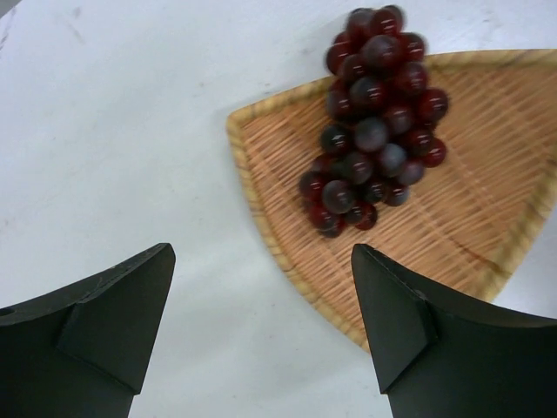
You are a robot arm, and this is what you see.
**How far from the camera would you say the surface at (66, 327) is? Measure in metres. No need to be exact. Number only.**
0.07

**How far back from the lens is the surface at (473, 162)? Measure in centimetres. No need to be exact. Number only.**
23

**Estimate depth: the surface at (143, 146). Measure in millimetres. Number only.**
307

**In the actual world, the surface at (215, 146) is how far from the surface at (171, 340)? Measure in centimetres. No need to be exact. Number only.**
18

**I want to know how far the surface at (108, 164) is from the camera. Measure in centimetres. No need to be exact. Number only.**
32

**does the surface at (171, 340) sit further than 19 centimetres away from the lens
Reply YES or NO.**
YES

